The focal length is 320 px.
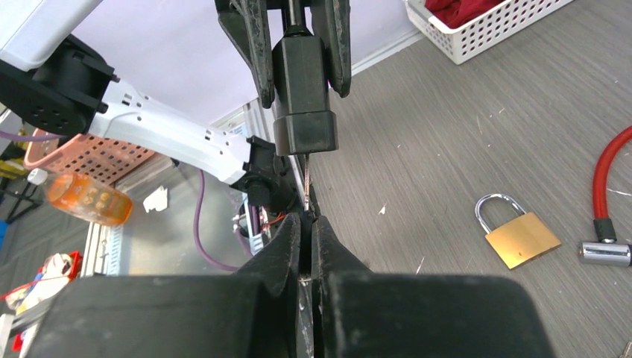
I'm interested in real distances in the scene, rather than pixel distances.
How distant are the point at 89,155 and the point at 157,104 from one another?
1.634 feet

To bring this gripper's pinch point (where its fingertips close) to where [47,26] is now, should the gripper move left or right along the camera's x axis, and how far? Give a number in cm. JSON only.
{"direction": "left", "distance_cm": 22.9}

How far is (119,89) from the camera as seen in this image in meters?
0.381

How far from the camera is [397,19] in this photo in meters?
0.708

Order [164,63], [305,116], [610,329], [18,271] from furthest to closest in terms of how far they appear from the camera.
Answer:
[18,271]
[164,63]
[610,329]
[305,116]

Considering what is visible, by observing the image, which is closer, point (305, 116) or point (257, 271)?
point (257, 271)

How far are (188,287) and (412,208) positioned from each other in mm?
491

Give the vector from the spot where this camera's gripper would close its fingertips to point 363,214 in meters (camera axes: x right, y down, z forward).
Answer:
(0.086, 0.033, 0.376)

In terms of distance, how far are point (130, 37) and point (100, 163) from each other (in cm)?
35.9

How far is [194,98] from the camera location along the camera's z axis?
742 millimetres

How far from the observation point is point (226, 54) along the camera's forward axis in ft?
2.227

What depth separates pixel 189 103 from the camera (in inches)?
29.44

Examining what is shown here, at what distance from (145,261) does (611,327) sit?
2.475 ft

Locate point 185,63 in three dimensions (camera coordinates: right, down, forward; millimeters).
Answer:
(-265, -249, 671)

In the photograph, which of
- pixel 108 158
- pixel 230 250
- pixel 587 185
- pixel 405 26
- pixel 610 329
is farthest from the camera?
pixel 108 158

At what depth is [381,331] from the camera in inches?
1.20

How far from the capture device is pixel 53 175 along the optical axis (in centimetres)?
67.9

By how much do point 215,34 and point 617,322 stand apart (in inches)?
29.35

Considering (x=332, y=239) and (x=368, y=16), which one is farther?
(x=368, y=16)

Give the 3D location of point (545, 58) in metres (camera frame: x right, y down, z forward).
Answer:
(0.378, -0.202, 0.518)

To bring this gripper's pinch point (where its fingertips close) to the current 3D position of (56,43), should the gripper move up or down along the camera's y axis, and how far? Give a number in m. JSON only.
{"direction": "up", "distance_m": 0.147}

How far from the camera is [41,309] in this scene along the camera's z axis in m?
0.715

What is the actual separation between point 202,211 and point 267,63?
0.599m

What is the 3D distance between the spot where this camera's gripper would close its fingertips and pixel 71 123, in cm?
33.9

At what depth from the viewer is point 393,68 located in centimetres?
64.9

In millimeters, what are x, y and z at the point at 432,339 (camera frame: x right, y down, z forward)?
(11, 15, 30)

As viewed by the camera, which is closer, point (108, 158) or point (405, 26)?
point (405, 26)
